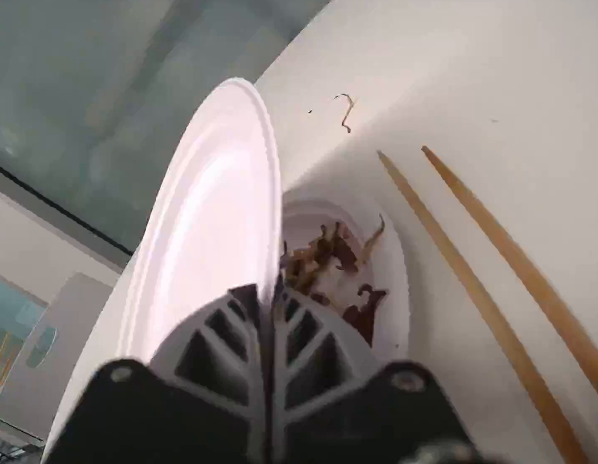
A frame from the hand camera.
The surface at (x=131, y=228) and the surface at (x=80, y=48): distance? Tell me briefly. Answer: Roughly 60.5 cm in a straight line.
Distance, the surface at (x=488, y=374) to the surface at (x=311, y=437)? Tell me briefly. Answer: Approximately 9.1 cm.
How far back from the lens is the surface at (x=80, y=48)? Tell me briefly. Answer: Depth: 86.8 cm.
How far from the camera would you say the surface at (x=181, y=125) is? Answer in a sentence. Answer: The depth is 100.9 cm.
